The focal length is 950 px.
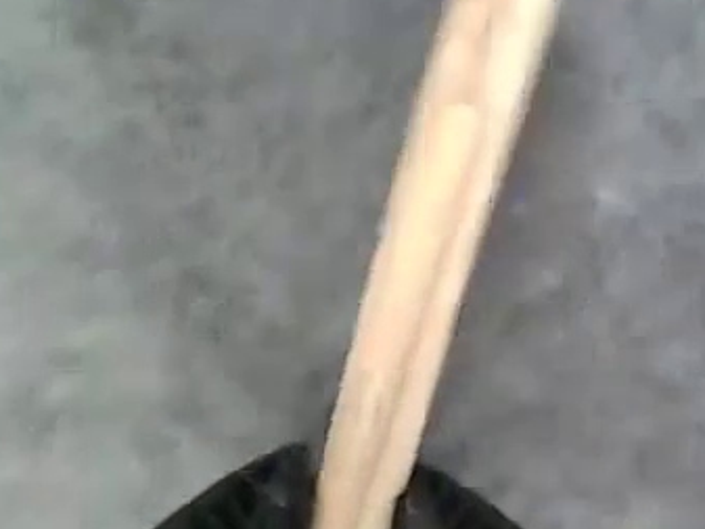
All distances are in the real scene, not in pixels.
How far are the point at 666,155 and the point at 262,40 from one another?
0.165 feet

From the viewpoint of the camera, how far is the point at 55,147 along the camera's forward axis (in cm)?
12.4

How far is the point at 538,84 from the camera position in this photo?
0.383 ft

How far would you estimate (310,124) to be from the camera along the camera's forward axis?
11.8cm

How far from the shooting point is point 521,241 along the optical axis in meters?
0.119

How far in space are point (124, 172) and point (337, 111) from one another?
0.030 meters

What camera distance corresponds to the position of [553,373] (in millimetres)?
122

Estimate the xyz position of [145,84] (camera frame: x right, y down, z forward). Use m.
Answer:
(-0.026, -0.022, 0.120)

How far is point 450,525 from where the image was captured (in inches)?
4.49

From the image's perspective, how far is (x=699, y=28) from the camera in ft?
0.363

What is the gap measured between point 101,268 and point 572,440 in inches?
2.61

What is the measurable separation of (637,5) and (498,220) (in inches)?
1.17

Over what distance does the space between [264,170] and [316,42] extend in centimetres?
1.7

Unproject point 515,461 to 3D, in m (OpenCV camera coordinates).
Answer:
(0.022, 0.027, 0.126)

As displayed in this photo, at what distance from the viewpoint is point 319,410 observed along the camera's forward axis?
0.128 m

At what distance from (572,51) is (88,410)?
3.13 inches

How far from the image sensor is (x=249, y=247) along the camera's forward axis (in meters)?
0.123

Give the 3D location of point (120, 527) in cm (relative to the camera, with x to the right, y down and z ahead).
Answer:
(-3.4, 3.9, 13.9)
